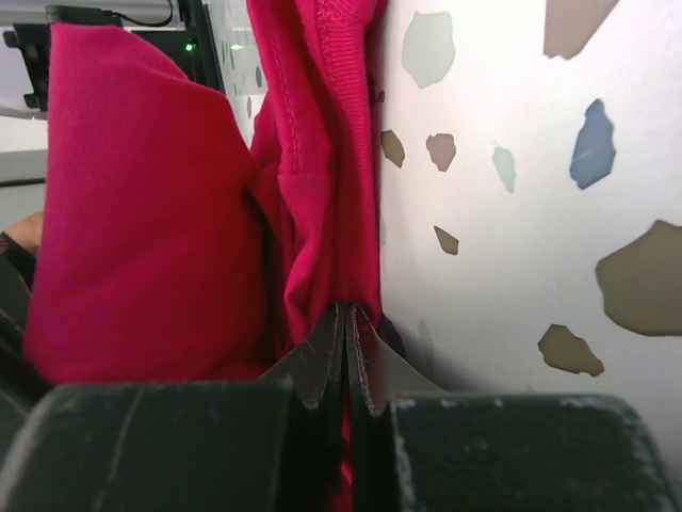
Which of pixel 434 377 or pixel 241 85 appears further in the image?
pixel 241 85

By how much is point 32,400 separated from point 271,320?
0.08m

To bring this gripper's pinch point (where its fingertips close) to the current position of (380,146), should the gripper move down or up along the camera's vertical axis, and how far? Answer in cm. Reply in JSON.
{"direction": "up", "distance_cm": 5.1}

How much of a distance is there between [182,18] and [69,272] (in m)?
0.39

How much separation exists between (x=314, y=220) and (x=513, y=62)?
0.07 metres

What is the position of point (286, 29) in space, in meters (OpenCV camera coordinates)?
(-0.018, -0.067, 0.119)

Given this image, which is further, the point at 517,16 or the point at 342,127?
the point at 342,127

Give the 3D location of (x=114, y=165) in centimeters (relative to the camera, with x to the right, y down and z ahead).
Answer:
(-6.8, -2.8, 12.0)

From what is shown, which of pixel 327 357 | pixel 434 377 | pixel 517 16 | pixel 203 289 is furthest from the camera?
pixel 203 289

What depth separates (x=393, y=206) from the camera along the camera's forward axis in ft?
0.39

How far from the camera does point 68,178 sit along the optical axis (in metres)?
0.12

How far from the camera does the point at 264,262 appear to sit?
16.6 cm

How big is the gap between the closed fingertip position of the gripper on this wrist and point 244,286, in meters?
0.04

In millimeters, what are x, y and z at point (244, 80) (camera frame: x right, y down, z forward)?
(-72, -125, 287)

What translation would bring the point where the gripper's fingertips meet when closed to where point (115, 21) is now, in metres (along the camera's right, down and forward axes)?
(-0.205, -0.230, 0.217)

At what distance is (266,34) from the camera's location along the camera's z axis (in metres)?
0.12

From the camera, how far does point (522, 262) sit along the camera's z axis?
0.08 m

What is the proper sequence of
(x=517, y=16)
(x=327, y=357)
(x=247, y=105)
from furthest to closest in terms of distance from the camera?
(x=247, y=105)
(x=327, y=357)
(x=517, y=16)

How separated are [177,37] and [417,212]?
39.3cm

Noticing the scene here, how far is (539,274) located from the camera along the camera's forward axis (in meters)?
0.07

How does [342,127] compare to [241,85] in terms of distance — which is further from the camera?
[241,85]

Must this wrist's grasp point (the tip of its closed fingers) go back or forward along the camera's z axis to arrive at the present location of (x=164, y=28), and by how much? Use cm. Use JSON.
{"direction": "forward", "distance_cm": 24.5}

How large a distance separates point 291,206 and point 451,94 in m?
0.06

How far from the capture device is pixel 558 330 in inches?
2.79

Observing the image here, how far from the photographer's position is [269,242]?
0.17m

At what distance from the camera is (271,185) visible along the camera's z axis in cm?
15.3

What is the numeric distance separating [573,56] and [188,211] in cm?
11.5
